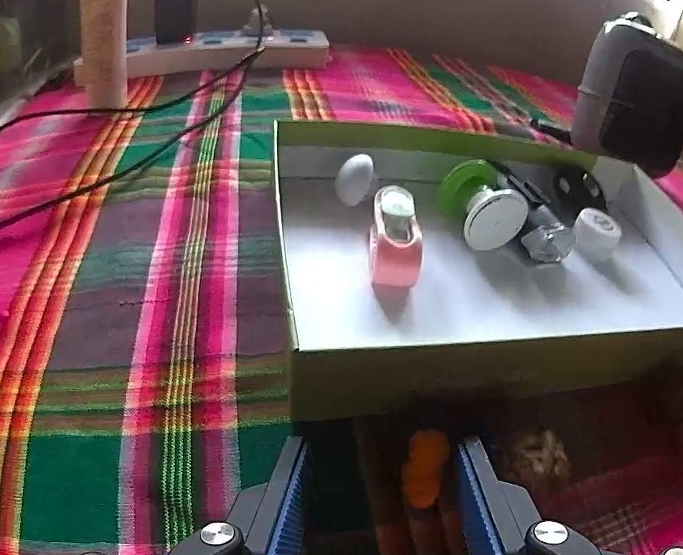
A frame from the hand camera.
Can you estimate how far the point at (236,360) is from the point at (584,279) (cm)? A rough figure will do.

17 centimetres

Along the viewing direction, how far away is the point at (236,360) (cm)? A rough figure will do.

15 centimetres

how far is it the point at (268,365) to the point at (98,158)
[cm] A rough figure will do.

19 centimetres

